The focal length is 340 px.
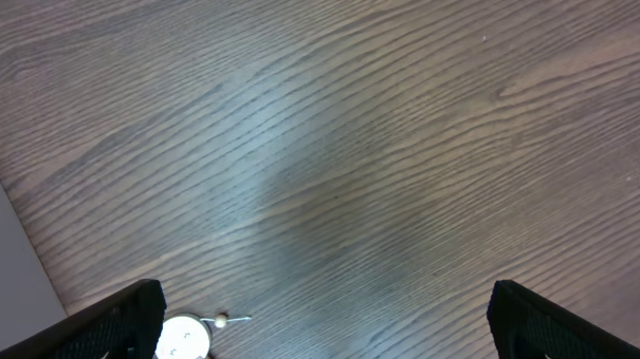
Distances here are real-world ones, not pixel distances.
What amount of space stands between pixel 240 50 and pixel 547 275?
1.266 feet

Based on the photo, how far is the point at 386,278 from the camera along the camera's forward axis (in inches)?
13.44

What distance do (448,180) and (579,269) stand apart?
178 millimetres

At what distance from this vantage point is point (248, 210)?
0.324 metres

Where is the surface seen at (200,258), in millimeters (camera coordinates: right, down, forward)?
(-112, 74, 322)

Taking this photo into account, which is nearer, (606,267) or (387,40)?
(387,40)

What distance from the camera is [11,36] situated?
296 mm

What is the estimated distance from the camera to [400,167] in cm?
33.7

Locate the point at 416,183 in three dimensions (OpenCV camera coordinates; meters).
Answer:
(0.095, 0.004, 0.339)

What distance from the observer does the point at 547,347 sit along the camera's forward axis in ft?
0.234

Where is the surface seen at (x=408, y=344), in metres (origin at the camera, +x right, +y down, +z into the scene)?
(0.090, 0.168, 0.348)

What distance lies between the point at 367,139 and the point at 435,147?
0.226 feet

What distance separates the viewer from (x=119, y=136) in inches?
12.18

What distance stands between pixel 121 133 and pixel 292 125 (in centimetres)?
15.6

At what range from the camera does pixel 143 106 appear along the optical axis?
0.310 meters

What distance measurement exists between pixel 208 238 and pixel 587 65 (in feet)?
1.381

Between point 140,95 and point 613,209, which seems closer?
point 140,95

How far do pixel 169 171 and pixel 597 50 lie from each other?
1.466ft

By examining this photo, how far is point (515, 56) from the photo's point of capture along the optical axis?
1.124ft

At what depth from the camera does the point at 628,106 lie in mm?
358
